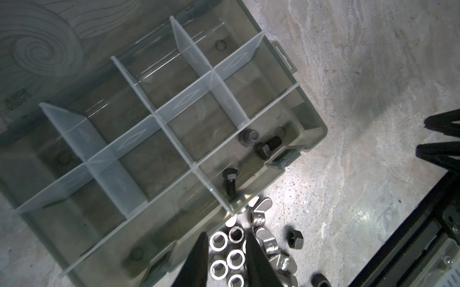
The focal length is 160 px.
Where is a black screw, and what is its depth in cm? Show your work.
Pixel: (230, 172)
Edges: (227, 195), (230, 168)
Apparent span = sqrt((230 - 227)^2 + (195 - 168)^2) = 27 px
Real span ≈ 3.4 cm
Depth = focal length * real span / apparent span = 160 * 3.4 / 27 = 20.1 cm
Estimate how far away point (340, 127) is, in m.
0.24
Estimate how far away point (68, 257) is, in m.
0.15
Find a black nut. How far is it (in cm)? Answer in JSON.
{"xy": [294, 236], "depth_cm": 21.2}
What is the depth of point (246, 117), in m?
0.17
